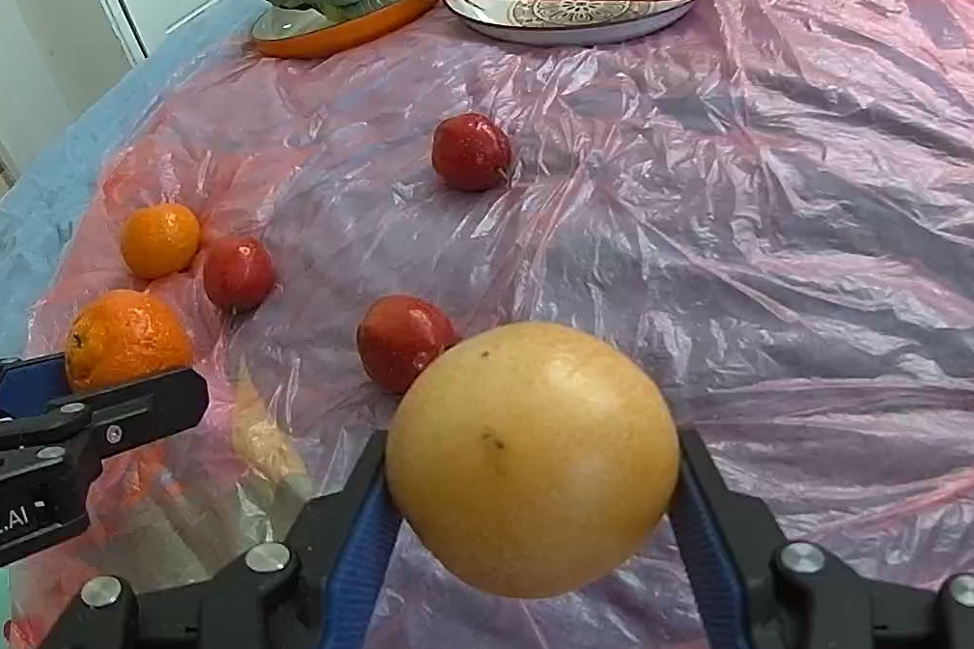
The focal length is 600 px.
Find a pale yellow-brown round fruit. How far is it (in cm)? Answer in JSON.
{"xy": [532, 452], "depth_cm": 8.5}
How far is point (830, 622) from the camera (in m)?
0.060
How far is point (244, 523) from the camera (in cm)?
17.0
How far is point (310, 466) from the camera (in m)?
0.181
